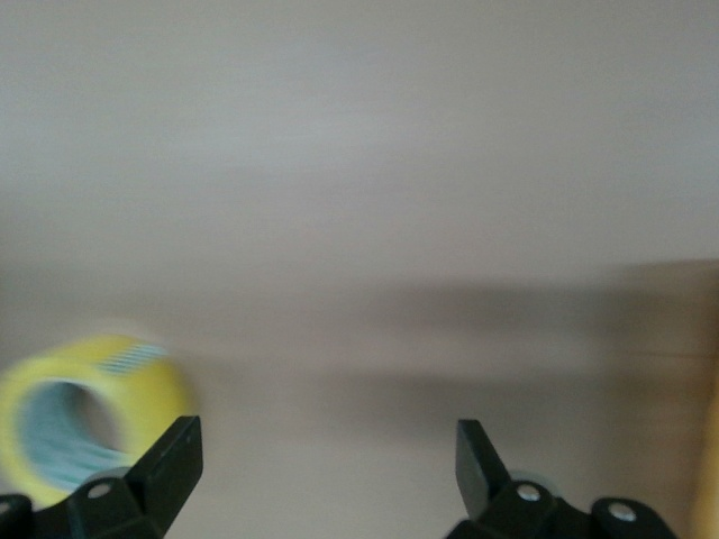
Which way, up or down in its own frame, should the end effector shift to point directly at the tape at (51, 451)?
down
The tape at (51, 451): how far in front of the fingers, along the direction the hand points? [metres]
0.139 metres
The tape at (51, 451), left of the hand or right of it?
left
